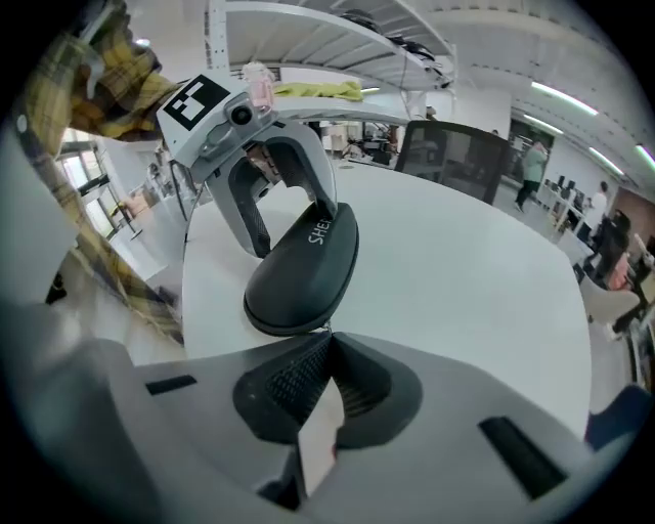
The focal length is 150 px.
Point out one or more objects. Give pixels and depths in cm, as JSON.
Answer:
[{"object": "case", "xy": [306, 268], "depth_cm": 10.8}]

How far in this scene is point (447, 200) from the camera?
11.36 inches

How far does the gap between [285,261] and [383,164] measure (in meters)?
1.07

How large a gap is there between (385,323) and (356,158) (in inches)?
47.29

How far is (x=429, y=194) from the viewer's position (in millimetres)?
307

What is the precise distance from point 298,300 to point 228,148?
14.9 centimetres

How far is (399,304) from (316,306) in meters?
0.08

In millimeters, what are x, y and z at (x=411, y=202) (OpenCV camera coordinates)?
(161, -110, 278)

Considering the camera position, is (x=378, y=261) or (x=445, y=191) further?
(x=445, y=191)

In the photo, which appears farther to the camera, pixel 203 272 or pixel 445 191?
pixel 445 191

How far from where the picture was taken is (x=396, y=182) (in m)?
0.36

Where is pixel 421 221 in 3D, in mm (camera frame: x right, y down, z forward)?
(145, -57, 226)

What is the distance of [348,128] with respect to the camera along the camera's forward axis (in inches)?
135.49

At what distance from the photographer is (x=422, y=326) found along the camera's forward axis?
112 mm

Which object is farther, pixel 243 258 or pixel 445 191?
pixel 445 191

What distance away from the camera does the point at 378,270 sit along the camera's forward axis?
0.16 m

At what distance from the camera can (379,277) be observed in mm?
154

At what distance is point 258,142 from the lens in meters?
0.12
